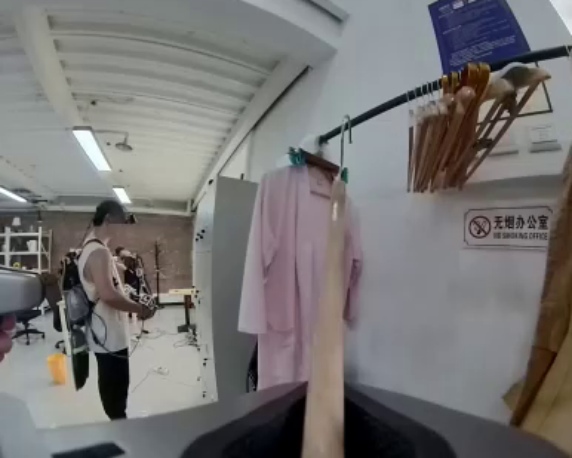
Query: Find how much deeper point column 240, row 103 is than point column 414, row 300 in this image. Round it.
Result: 1.64 metres
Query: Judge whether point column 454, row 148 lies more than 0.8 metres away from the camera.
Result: Nope
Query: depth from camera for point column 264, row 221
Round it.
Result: 0.64 metres
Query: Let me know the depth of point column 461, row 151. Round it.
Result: 0.37 metres
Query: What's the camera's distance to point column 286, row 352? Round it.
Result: 0.63 metres
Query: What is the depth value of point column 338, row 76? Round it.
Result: 1.19 metres
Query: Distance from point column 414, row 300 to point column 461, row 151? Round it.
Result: 0.49 metres
